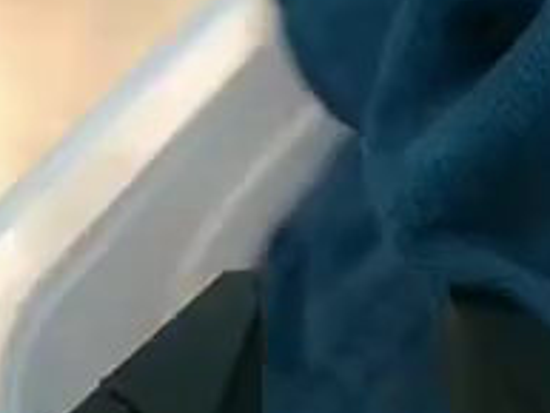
Depth reading at the spot at (152, 397)?
[A] 13.1 cm [B] 7.5 cm

B

So how far away from us is the spot at (206, 314) in this picture?
[A] 9.5 cm [B] 2.8 cm [C] 5.2 cm [D] 1.6 cm

A

The spot at (1, 106) — depth?
[A] 27.6 cm [B] 79.3 cm [C] 46.8 cm [D] 134.3 cm

A

Judging from the image, how far is the spot at (1, 106) from the spot at (195, 360)?
[A] 21.2 cm [B] 12.1 cm [C] 37.2 cm [D] 65.4 cm

A

